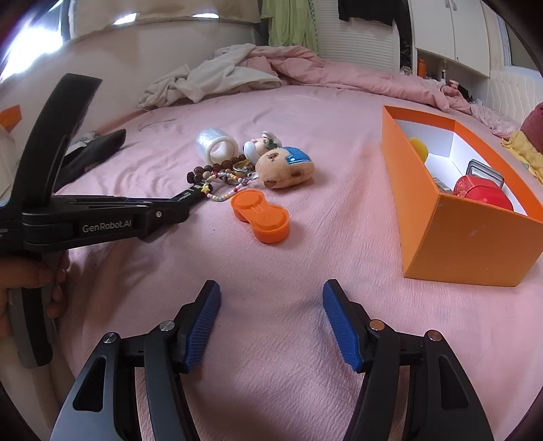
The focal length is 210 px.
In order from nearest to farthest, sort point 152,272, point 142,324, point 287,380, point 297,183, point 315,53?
point 287,380, point 142,324, point 152,272, point 297,183, point 315,53

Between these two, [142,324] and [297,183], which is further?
[297,183]

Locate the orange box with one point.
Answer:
[468, 237]

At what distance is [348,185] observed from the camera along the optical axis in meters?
0.188

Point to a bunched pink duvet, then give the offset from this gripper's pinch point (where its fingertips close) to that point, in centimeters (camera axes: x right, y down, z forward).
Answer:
(339, 71), offset (36.1, -86.3, 68.4)

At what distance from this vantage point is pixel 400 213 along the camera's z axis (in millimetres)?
145

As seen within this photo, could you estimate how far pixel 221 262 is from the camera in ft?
0.452

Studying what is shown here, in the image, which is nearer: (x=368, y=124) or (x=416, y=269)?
(x=416, y=269)

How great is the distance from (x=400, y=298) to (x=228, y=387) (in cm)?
10.7

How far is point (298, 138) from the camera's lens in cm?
28.8

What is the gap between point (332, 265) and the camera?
12.8 cm

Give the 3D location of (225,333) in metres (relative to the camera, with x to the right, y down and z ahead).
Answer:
(-0.024, 0.055, 0.101)

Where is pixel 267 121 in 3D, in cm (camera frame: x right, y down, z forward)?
(-0.6, -21.4, 37.3)

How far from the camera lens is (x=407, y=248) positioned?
117mm

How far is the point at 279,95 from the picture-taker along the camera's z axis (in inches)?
24.99

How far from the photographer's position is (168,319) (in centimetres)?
10.8

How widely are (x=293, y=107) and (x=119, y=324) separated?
21.27 inches

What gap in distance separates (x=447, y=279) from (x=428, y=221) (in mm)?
55

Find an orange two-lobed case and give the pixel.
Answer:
(261, 215)

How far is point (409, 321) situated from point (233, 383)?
3.93 inches
